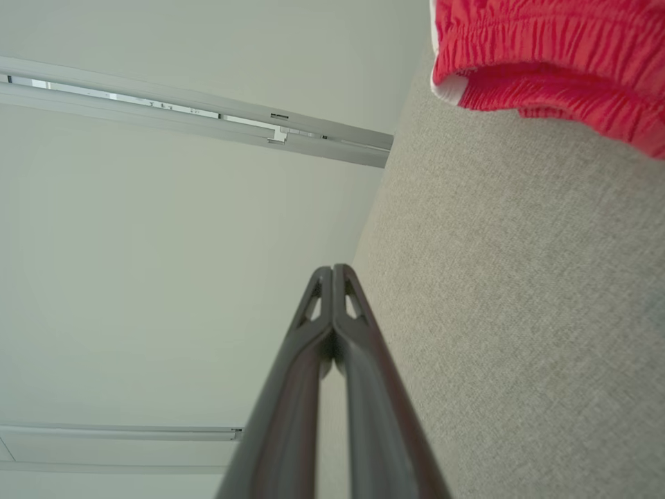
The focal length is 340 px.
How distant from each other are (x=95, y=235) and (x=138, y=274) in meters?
0.12

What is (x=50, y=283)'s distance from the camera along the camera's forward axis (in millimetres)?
728

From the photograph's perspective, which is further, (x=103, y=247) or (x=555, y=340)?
(x=103, y=247)

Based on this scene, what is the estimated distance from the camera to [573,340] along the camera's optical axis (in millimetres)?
143

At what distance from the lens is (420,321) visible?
10.00 inches

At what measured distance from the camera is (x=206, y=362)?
925 mm

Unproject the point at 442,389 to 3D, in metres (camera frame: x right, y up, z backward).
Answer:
(0.071, -0.090, -0.220)

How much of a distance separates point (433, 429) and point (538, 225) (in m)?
0.15

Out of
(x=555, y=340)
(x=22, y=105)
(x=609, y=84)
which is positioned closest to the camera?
(x=609, y=84)

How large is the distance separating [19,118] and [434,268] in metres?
0.74

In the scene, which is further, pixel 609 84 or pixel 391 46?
pixel 391 46

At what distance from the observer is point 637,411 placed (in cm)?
11.7

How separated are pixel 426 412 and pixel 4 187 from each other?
82.2cm

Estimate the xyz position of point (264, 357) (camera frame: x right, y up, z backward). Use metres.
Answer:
(-0.191, -0.303, -0.946)

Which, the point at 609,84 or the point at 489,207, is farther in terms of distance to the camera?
the point at 489,207

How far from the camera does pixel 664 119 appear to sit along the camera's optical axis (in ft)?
0.32

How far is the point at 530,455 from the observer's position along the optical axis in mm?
155

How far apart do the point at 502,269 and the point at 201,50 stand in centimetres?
59.5

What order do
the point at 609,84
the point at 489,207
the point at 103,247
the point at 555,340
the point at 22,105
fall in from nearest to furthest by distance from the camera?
the point at 609,84 → the point at 555,340 → the point at 489,207 → the point at 22,105 → the point at 103,247

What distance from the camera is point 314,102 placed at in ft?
2.08

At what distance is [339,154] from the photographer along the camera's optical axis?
68.5cm

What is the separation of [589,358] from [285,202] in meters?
0.64

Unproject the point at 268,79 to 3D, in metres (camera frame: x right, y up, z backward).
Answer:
(-0.114, 0.303, -0.597)
